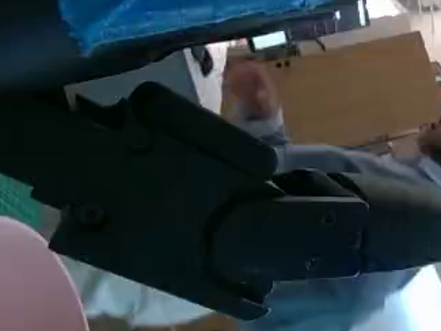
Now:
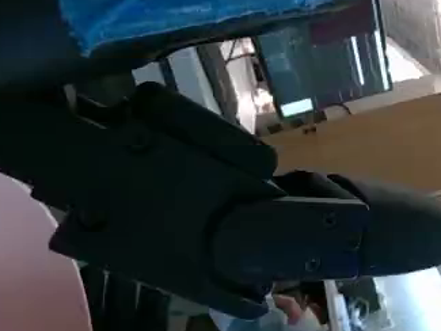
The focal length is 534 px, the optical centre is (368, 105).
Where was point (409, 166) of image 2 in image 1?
[381, 104]
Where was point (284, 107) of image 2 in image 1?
[256, 40]
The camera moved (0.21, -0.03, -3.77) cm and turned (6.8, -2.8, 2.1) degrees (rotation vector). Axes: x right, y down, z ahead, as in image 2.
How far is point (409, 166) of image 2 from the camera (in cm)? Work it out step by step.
In image 1: (381, 104)
Lens distortion: small
Corrected for the turn = (381, 104) rotated by (-6.8, 2.8, -2.1) degrees = (408, 167)
Disparity in x = 408 − 409 = -1 px, too small to triangulate
Depth ≈ 445.7 cm
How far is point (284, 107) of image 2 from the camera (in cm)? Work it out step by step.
In image 1: (256, 40)
Lens distortion: small
Corrected for the turn = (256, 40) rotated by (-6.8, 2.8, -2.1) degrees = (283, 108)
Disparity in x = 283 − 284 = -1 px, too small to triangulate
Depth ≈ 160.6 cm
